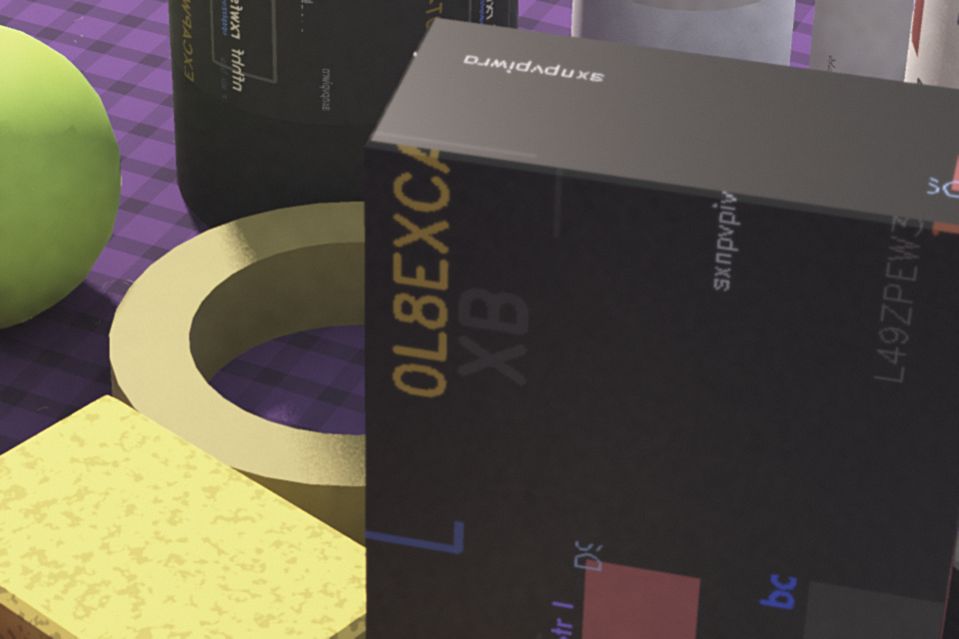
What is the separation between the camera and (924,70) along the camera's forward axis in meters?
0.618

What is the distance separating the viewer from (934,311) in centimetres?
40.9

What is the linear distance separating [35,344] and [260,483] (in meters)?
0.102

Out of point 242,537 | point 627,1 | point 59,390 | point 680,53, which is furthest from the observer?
point 627,1

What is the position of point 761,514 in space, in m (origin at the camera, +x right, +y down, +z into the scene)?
(0.043, 0.030, 0.437)

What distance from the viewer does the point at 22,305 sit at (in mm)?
669

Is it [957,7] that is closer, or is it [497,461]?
[497,461]

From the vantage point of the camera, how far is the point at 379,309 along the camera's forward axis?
43.2cm

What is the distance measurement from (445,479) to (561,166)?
6.1 cm

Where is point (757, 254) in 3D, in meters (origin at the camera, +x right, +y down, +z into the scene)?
(0.040, -0.009, 0.411)

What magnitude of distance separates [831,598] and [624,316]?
0.190 feet

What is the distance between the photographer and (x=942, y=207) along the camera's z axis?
1.328ft

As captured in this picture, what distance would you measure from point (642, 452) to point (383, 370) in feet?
0.135

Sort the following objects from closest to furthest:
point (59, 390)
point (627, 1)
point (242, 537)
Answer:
1. point (242, 537)
2. point (59, 390)
3. point (627, 1)

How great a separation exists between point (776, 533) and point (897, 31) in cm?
26.5

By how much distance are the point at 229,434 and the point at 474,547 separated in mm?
176

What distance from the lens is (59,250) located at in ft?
2.177

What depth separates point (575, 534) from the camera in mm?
447

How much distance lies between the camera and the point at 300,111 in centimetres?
69.6

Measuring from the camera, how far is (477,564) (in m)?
0.455

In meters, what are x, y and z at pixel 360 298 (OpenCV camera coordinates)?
(-0.029, -0.005, 0.693)

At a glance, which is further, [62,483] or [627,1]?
[627,1]

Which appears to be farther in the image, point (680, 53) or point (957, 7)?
point (957, 7)
